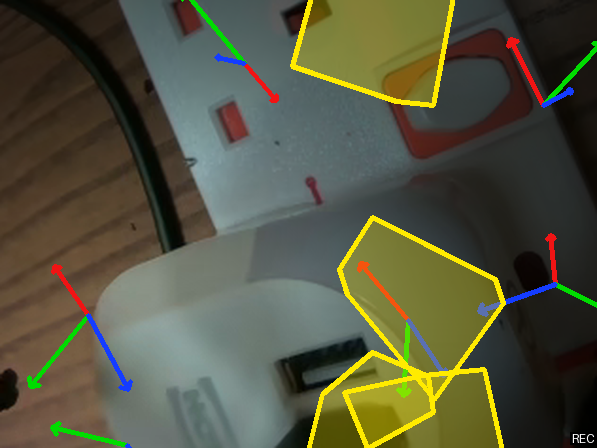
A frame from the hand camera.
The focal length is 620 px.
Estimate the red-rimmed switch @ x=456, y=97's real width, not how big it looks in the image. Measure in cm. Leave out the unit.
2
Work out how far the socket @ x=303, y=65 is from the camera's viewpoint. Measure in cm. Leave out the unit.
11
